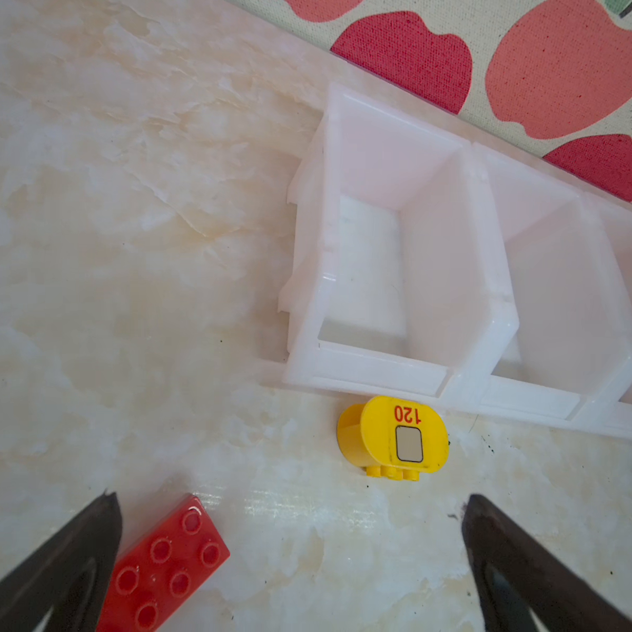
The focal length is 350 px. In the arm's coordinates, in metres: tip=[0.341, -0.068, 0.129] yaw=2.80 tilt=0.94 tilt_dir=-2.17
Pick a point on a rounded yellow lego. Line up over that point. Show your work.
Rounded yellow lego: at (391, 433)
Where the gripper would land: (217, 497)
Error right in the image: about 0.097 m
Error up in the image: about 0.031 m
Image right, in the arm's axes = (cos(yaw), sin(yaw)) = (cos(2.80), sin(2.80)) = (-0.942, 0.335)
Image up, in the arm's axes = (-sin(yaw), cos(yaw)) = (-0.335, -0.942)
Move = error right * image right + error up * image up = 0.097 * (-0.942, 0.335) + 0.031 * (-0.335, -0.942) = (-0.102, 0.003) m
Goal = tip + move = (0.341, -0.068) + (-0.102, 0.003) = (0.239, -0.065) m
Length of the move = sqrt((-0.102)^2 + 0.003^2) = 0.102 m
Lined up before the move (within 0.02 m)? 0.102 >= 0.02, so no
